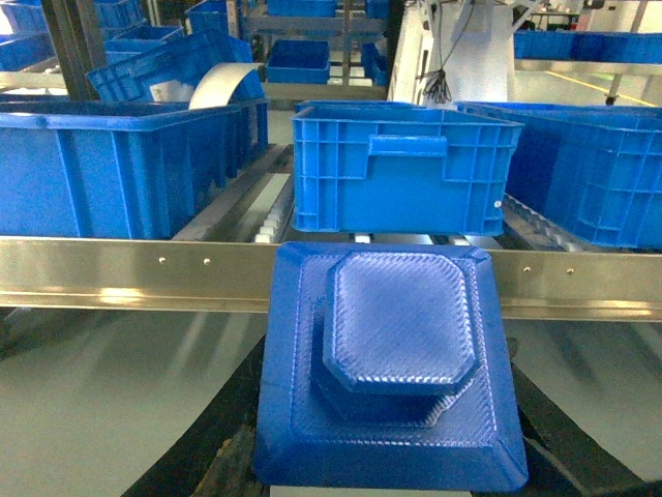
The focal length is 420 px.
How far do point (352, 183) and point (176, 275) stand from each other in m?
0.27

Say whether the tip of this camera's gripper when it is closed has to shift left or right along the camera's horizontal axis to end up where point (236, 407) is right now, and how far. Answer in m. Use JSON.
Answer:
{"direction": "left", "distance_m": 0.026}

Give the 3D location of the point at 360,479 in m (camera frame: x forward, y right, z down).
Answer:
(0.063, 0.003, 0.034)

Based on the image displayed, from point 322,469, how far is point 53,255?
588mm

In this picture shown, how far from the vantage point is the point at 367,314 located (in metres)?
0.06

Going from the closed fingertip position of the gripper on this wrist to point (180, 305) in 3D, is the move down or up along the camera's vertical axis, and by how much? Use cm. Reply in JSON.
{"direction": "down", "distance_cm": 4.0}

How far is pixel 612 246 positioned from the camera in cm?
60.4

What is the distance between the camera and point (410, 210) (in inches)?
23.76

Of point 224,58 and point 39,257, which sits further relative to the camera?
point 224,58

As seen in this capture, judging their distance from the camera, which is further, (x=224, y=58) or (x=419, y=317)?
(x=224, y=58)

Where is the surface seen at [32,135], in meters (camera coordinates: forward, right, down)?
(0.476, -0.351, -0.142)

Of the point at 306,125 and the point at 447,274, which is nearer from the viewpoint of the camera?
the point at 447,274

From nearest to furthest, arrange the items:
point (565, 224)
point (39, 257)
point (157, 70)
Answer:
point (39, 257) → point (565, 224) → point (157, 70)

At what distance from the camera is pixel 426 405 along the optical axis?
64 mm

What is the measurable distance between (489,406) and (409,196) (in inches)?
21.40

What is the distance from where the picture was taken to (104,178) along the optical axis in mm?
501

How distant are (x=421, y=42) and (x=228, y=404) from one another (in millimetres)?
1855

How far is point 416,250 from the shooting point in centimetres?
7.1

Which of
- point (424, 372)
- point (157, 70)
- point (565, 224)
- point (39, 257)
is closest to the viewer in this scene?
point (424, 372)

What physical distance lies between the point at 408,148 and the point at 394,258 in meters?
0.51

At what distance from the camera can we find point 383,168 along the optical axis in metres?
0.58

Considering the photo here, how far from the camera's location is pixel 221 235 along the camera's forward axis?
0.62 m

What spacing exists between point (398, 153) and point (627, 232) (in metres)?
0.34

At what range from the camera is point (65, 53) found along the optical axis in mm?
1044

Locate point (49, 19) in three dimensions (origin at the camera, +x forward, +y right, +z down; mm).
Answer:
(975, -678, -562)

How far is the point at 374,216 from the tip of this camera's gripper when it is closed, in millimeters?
517

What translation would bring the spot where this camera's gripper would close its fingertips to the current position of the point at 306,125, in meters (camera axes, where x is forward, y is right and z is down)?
(0.453, -0.052, -0.199)
